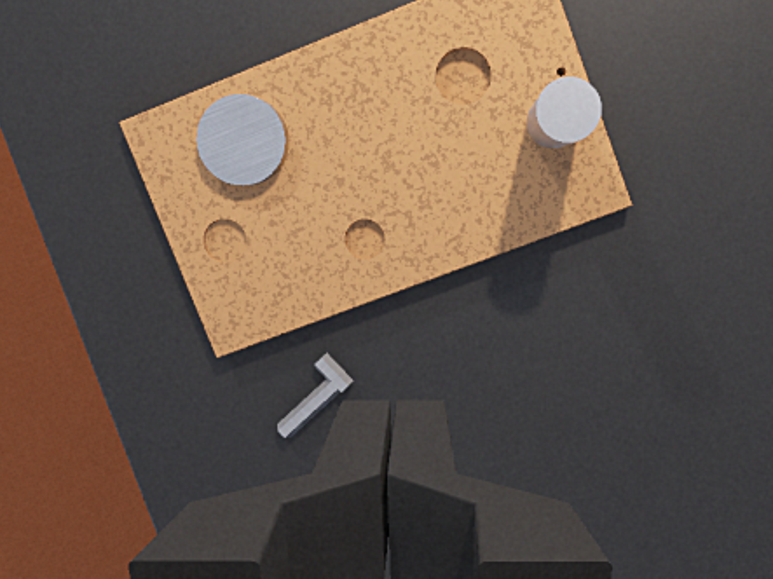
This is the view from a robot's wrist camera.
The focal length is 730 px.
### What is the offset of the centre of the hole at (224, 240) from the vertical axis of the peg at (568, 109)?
16.7 cm

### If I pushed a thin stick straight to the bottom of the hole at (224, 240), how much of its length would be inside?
0.3 cm

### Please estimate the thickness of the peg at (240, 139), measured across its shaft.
4.2 cm

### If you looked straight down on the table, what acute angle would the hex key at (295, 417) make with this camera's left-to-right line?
44°

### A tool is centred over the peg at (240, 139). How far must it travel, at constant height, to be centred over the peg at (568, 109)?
14.6 cm

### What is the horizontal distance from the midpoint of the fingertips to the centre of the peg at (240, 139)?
11.9 cm

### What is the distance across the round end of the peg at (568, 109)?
2.5 cm

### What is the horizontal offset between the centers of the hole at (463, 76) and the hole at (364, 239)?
8.9 cm

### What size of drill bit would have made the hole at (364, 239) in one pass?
2.0 cm

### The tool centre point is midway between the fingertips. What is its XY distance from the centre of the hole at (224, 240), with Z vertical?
11.0 cm

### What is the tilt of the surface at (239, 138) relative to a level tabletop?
0°

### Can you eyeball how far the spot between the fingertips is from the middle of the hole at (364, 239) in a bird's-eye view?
4.6 cm

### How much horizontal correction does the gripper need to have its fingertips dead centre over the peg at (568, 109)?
9.4 cm

